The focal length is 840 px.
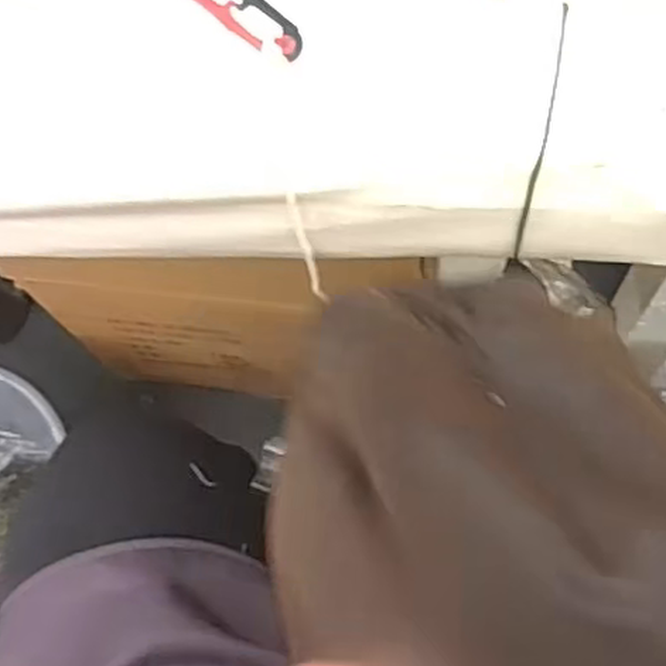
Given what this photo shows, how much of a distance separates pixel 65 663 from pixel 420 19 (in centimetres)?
33.7

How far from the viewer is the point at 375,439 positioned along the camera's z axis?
0.260m

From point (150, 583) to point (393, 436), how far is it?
9.06 inches

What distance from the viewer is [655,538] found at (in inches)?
8.53

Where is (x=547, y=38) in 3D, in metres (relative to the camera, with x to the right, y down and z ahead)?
(0.090, -0.123, 0.330)

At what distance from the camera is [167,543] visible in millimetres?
463

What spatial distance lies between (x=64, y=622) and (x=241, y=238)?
0.203m

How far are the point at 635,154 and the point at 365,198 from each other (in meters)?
0.112

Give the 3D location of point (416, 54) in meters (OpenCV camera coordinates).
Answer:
(0.036, -0.119, 0.344)

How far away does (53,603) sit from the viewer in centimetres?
44.7

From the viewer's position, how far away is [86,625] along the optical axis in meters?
0.437

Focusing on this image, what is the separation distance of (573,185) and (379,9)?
4.61 inches

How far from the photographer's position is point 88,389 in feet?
4.176

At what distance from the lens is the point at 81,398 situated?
50.11 inches

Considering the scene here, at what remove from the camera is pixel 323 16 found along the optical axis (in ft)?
1.169

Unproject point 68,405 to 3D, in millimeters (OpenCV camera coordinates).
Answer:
(-361, 94, 1268)

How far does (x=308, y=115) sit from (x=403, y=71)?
0.045 meters

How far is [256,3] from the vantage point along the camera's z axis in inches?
14.35
